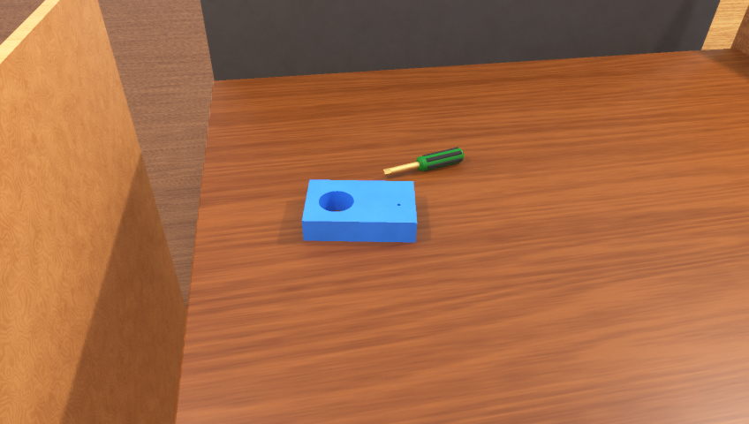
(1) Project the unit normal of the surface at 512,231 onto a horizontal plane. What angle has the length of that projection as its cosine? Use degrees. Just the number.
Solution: 90
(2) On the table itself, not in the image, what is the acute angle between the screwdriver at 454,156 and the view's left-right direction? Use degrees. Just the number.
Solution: 24
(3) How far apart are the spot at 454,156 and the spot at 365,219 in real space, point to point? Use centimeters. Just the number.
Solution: 22.4
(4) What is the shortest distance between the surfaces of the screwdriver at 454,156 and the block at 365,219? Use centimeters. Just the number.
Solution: 4.7
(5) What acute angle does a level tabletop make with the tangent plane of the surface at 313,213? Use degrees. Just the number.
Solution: 0
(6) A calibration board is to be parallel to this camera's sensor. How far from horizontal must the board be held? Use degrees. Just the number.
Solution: 53
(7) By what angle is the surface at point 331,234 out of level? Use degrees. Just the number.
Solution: 90
